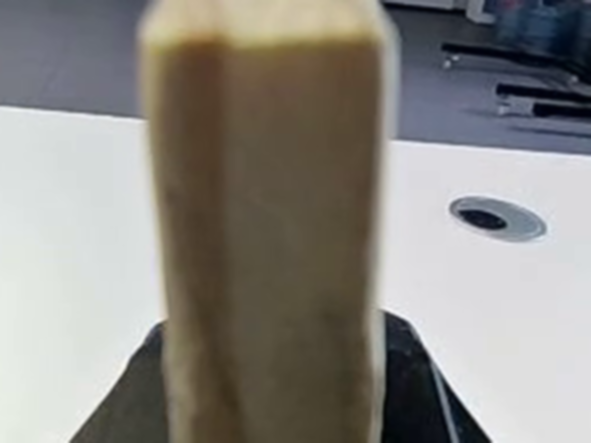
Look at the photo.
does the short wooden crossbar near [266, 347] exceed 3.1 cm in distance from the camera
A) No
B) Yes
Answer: B
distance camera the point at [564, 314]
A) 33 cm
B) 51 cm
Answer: A
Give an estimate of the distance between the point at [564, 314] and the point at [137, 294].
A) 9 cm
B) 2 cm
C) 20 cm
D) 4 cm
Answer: C
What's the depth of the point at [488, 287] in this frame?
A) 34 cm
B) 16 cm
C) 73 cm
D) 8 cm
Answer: A
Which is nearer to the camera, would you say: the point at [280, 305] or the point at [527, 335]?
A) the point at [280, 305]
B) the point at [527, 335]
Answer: A
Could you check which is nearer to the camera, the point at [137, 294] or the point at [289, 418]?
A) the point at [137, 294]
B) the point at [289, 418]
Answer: B
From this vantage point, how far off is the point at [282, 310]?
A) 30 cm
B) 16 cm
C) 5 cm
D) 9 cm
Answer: C
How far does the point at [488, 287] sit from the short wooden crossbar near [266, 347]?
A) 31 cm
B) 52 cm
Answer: A
